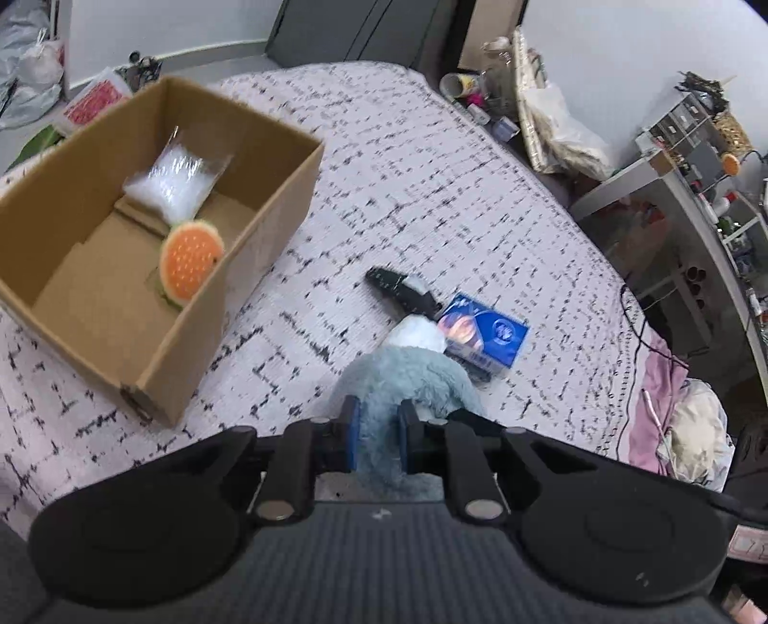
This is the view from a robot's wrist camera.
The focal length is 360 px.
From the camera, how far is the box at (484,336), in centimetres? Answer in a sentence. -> Measured from the camera, the box at (484,336) is 27.2 centimetres away.
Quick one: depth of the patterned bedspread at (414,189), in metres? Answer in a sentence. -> From the lens, the patterned bedspread at (414,189) is about 0.389 metres away.
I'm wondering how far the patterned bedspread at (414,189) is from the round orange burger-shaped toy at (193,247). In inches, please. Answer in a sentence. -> Measured point to point, the round orange burger-shaped toy at (193,247) and the patterned bedspread at (414,189) are 10.3 inches apart.
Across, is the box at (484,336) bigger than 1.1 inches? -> Yep.
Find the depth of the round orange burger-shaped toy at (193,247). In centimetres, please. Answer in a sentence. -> The round orange burger-shaped toy at (193,247) has a depth from the camera of 20.9 centimetres.
